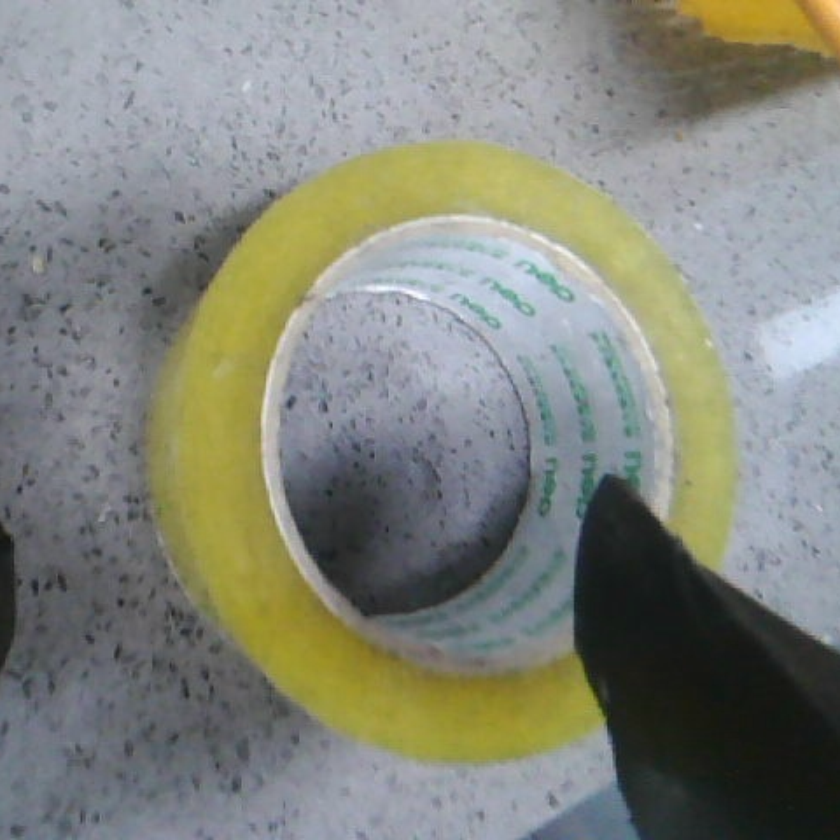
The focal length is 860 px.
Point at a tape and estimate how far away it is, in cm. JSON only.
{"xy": [471, 228], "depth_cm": 16.4}
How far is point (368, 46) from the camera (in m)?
0.215
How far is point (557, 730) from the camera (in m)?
0.151
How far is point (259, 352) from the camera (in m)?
0.147
